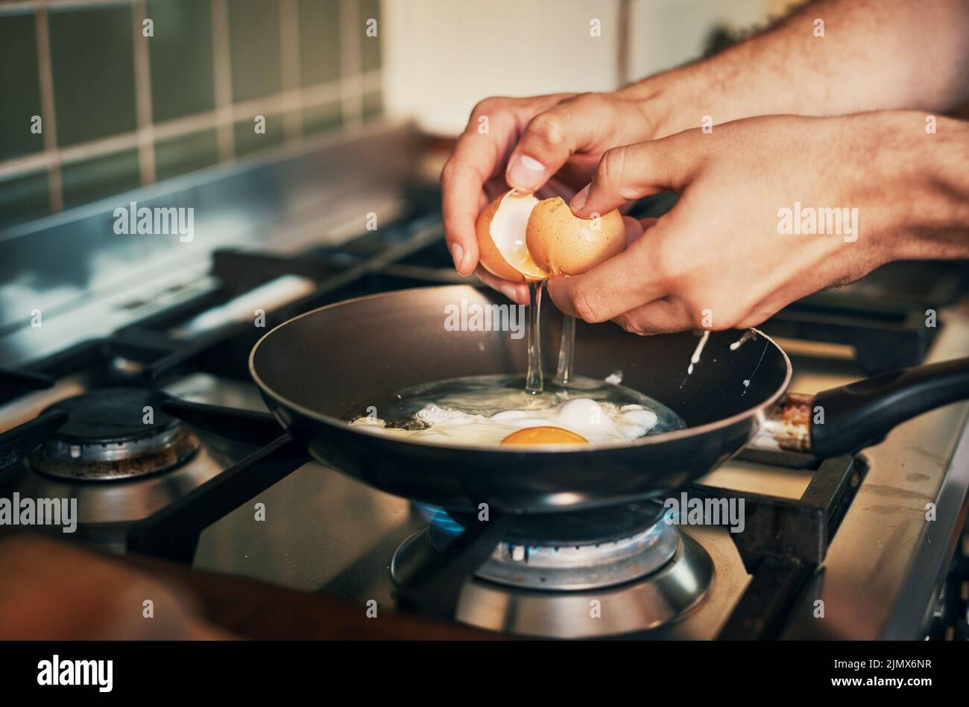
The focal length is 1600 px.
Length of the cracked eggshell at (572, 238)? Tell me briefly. around 47 mm
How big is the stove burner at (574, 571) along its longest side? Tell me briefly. My estimate is 135 mm.
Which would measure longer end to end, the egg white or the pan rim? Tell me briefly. The pan rim.
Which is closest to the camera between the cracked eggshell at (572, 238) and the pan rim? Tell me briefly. The pan rim is closer to the camera.
